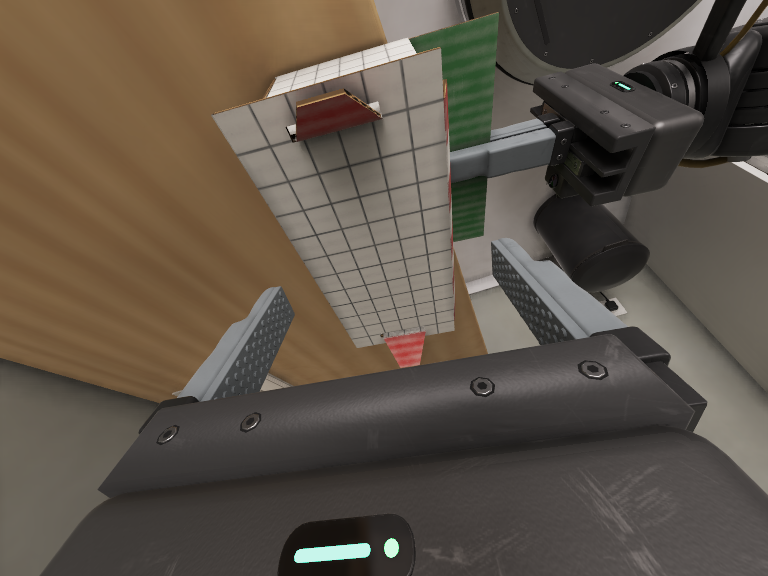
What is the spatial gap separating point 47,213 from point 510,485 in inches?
13.81

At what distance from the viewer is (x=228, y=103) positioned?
178mm

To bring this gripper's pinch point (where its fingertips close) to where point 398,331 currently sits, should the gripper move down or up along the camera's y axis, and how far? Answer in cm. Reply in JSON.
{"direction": "down", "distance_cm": 3.9}

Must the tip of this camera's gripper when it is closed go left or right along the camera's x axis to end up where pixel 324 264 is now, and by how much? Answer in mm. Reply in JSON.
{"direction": "left", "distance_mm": 35}

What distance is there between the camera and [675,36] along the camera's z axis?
2.673ft

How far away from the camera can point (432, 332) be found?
23.2 centimetres

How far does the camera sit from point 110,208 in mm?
227

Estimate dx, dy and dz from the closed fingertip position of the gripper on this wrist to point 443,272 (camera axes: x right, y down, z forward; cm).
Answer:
(3.6, -0.6, 2.5)

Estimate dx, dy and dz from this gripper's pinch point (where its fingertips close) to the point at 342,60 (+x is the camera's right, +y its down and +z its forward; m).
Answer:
(-0.024, -0.123, 0.006)

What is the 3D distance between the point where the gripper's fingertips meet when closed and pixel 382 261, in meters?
0.017

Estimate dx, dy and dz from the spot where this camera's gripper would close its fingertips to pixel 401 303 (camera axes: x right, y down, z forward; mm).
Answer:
(11, 15, 46)

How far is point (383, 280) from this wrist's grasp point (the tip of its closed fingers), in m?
0.026

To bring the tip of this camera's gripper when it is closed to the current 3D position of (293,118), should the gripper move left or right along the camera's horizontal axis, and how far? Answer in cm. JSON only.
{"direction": "left", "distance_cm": 3.4}

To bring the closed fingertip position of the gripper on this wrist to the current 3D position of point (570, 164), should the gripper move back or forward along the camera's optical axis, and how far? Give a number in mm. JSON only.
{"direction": "forward", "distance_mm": 49}

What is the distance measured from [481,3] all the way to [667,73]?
1.979 feet

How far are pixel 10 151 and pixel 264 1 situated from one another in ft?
0.659

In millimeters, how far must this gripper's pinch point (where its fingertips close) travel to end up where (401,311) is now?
58

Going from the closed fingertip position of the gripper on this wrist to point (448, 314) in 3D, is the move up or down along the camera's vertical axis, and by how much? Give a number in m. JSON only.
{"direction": "down", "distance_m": 0.024}

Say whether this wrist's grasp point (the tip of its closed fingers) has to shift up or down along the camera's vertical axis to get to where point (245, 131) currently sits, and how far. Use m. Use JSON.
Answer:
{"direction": "up", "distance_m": 0.055}

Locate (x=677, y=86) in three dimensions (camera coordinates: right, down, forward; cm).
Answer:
(17.6, -12.1, 17.1)
